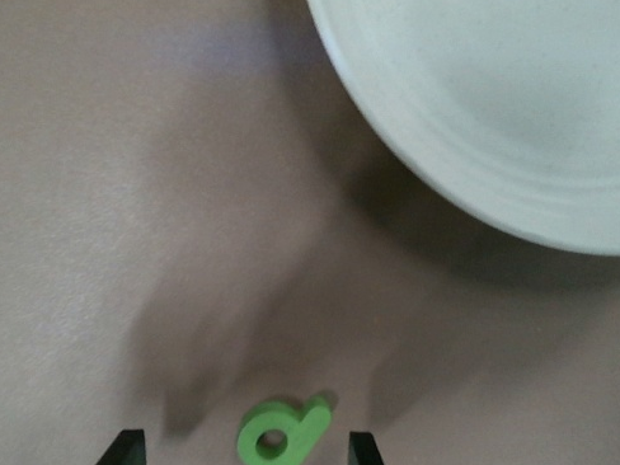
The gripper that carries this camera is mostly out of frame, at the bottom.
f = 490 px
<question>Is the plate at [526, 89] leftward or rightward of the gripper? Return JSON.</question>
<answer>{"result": "right"}</answer>
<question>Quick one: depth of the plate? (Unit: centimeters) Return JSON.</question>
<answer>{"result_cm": 15.1}</answer>
